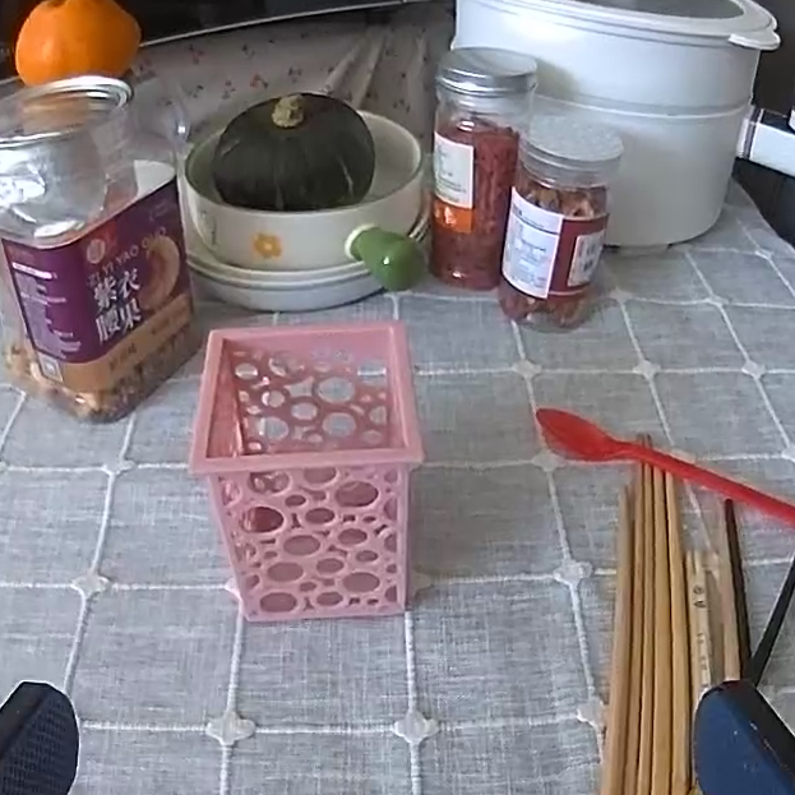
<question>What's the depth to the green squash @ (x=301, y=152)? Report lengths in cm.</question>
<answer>42.9</answer>
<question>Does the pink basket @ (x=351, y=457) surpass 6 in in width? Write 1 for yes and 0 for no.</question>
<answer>0</answer>
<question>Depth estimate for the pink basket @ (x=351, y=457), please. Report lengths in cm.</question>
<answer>26.0</answer>
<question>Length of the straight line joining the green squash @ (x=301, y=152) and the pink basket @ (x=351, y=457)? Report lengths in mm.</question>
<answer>251</answer>
